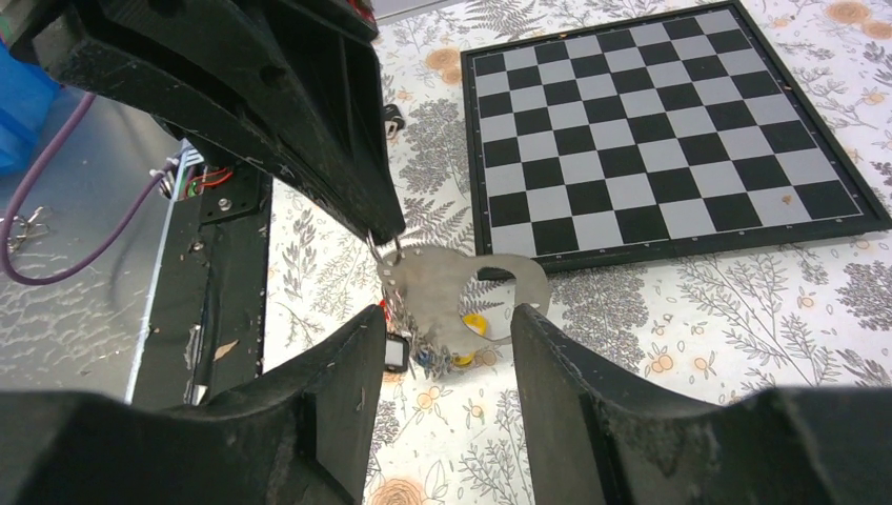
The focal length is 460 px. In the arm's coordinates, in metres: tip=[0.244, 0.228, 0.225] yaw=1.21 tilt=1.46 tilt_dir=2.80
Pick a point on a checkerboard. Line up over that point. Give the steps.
Checkerboard: pixel (654, 153)
Spot straight below the gripper: (507, 446)
Error right in the picture: about 0.154 m
Error up in the picture: about 0.241 m
Picture right, in the arm's axes = (cos(yaw), sin(yaw)) = (cos(1.21), sin(1.21)) = (0.353, 0.936)
Picture up, in the arm's axes = (-sin(yaw), cos(yaw)) = (-0.936, 0.353)
Move = error right * picture right + error up * picture up = 0.154 * (0.353, 0.936) + 0.241 * (-0.936, 0.353) = (-0.171, 0.229) m
Goal = tip + move = (0.244, 0.228) + (-0.171, 0.229) = (0.073, 0.457) m
Length of the move = sqrt((-0.171)^2 + 0.229^2) = 0.286 m
Lined up already (within 0.02 m)? 0.286 >= 0.02, so no
